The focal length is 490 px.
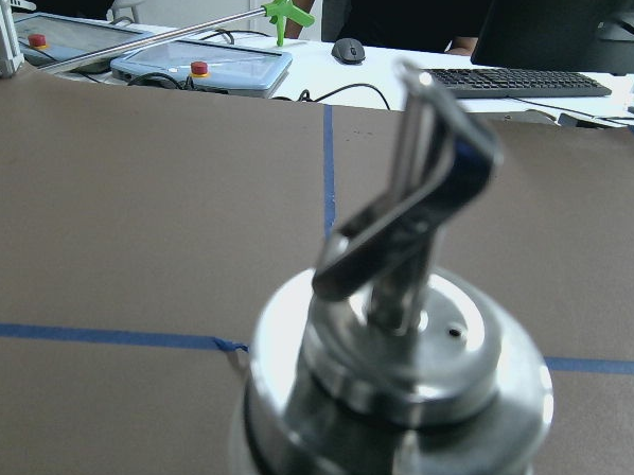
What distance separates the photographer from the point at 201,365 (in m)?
0.28

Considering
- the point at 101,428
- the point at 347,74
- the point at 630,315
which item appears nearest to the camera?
the point at 101,428

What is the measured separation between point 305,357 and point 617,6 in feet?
2.54

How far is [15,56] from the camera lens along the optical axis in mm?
568

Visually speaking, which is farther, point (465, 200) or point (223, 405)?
point (223, 405)

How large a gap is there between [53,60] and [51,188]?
590 mm

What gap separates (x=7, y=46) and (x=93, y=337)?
444 mm

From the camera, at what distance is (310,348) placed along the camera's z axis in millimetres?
155

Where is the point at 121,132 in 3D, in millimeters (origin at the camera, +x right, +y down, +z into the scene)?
(-201, -108, 503)

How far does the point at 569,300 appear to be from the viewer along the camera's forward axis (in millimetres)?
358

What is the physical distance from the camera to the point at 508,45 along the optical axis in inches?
26.99

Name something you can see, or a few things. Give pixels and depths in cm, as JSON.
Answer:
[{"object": "cap", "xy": [402, 373], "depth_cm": 14.4}]

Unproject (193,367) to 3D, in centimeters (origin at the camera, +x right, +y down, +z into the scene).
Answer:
(-7.0, 7.3, 27.8)

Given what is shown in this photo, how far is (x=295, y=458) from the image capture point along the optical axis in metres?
0.15

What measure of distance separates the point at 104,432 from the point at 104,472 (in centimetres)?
2.1

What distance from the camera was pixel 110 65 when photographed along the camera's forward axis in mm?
874

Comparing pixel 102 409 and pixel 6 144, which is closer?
pixel 102 409

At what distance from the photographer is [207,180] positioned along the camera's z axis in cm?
44.2
